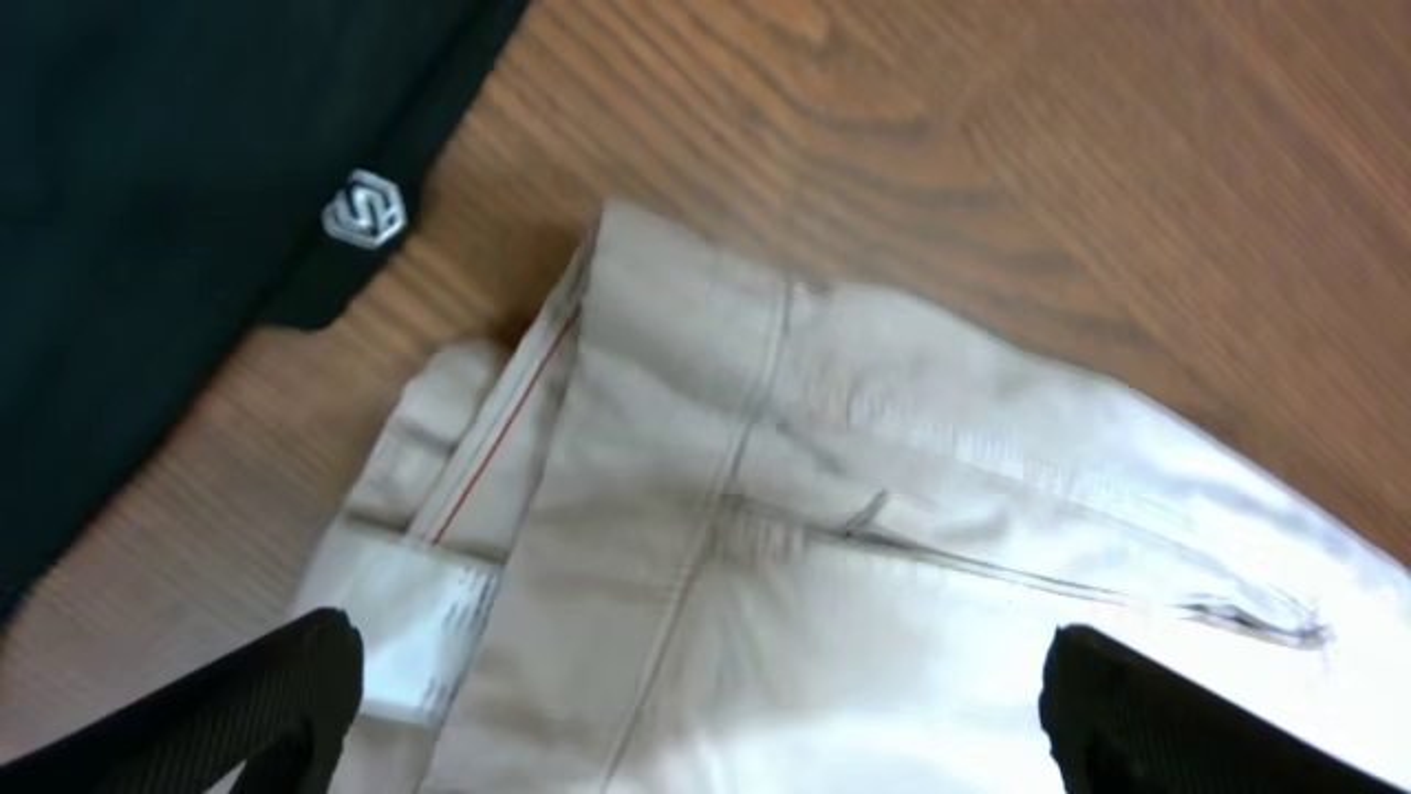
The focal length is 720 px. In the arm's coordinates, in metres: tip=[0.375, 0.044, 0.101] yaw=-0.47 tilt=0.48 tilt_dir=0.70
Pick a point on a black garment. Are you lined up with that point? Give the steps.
Black garment: at (199, 113)
Spot straight below the gripper: (631, 513)
Offset right in the image ≈ -0.101 m
Offset up in the image ≈ 0.098 m
Image right, in the arm's axes = (cos(yaw), sin(yaw)) = (cos(-0.47), sin(-0.47)) = (0.892, -0.453)
Image up, in the arm's axes = (-sin(yaw), cos(yaw)) = (0.453, 0.892)
Move = offset right × image right + offset up × image up = -0.101 × (0.892, -0.453) + 0.098 × (0.453, 0.892) = (-0.046, 0.133) m
Target = tip + move = (0.375, 0.044) + (-0.046, 0.133) = (0.329, 0.177) m
Length of the move = √((-0.046)² + 0.133²) = 0.141 m
Lined up (within 0.02 m)? 0.141 ≥ 0.02, so no
